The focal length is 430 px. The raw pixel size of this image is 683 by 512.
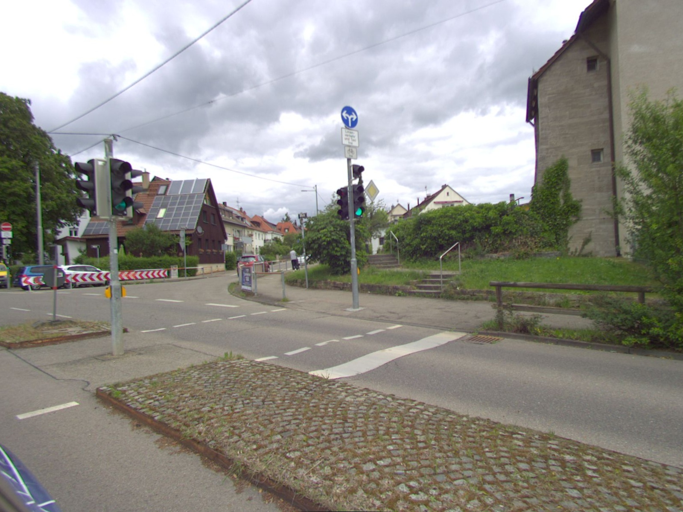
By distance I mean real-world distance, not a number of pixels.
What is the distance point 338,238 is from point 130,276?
20.6 metres

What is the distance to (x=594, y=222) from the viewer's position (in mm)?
14973

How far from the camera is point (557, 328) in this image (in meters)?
7.89

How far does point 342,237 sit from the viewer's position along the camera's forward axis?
51.3 ft

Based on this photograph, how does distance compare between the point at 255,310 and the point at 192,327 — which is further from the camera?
the point at 255,310

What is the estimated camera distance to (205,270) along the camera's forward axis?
4210 cm

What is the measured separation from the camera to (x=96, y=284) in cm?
2798

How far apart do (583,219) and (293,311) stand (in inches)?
428

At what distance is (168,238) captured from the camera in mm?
37120

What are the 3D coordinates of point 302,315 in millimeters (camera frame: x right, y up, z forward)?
(-1014, -1546, 11332)

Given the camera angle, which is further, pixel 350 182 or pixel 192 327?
pixel 350 182

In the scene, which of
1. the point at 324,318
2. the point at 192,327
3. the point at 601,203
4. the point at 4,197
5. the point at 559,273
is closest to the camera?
the point at 192,327

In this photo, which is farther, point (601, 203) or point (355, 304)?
point (601, 203)

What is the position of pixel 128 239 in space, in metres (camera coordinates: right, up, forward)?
(-17.63, 1.32, 35.70)

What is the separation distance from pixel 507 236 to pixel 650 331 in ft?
30.2

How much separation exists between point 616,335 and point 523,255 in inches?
326

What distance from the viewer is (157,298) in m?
17.9

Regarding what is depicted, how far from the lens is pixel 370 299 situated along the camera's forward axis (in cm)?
1340

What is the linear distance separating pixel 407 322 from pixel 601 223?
386 inches

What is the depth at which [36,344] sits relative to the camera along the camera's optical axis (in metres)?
7.67

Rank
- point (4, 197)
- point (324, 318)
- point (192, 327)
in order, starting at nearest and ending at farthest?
point (192, 327)
point (324, 318)
point (4, 197)

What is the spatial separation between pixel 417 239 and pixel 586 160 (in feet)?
21.5

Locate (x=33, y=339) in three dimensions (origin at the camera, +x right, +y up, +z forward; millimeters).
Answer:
(-5851, -1540, 8211)
